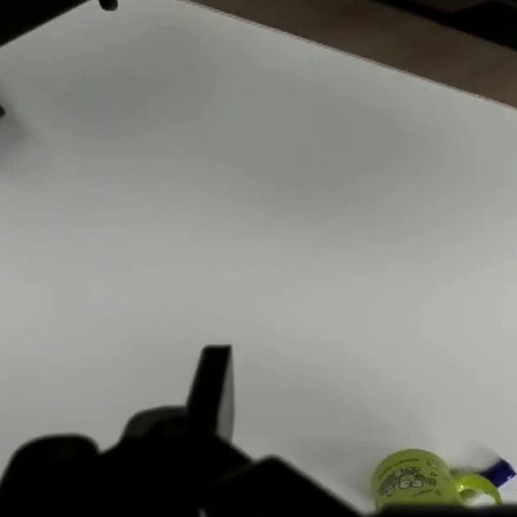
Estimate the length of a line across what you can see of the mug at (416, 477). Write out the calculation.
True size ≈ 11.2 cm
Endpoints: (371, 479), (481, 476)
Apparent size = √((481 − 371)² + (479 − 476)²) = 110 px
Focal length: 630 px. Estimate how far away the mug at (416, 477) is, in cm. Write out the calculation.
Depth = focal length × true size / apparent size = 630 × 11.2 / 110 = 64.1 cm
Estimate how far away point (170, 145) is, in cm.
55.4
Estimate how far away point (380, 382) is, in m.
0.63
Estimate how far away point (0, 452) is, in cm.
67.9
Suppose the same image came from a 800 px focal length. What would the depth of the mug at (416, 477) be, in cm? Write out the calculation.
Depth = focal length × true size / apparent size = 800 × 11.2 / 110 = 81.5 cm
